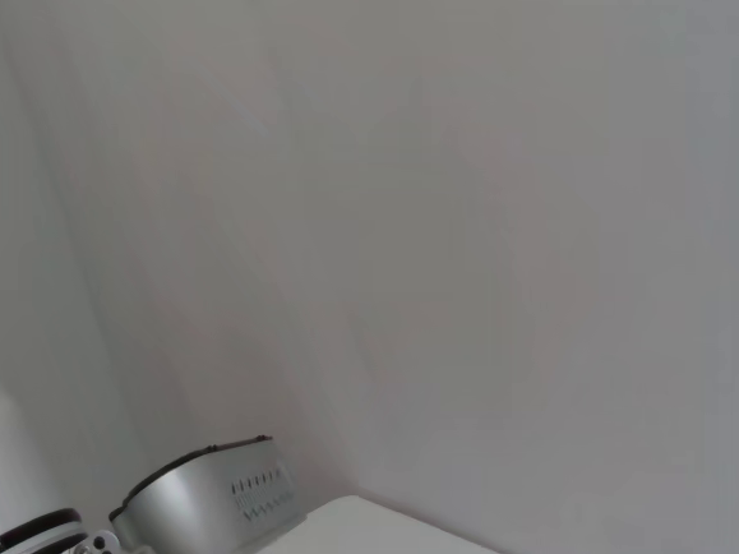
**Question:** The surface at (663, 209) vs the surface at (29, 247), which is nearer the lens?
a. the surface at (29, 247)
b. the surface at (663, 209)
**Answer:** b

**Question:** Checking: how far is the surface at (614, 9) from my camera right now?
a. 16 inches
b. 8 inches
c. 2 inches
d. 4 inches
**Answer:** a

**Question:** Given the surface at (120, 435) and the surface at (231, 32), return the one closer to the camera.
a. the surface at (231, 32)
b. the surface at (120, 435)
**Answer:** a

**Question:** depth of the surface at (172, 356)
a. 81 inches
b. 299 inches
c. 156 inches
d. 42 inches
**Answer:** d

**Question:** For this image, determine the depth of the surface at (133, 374).
a. 6 inches
b. 12 inches
c. 23 inches
d. 48 inches
**Answer:** d

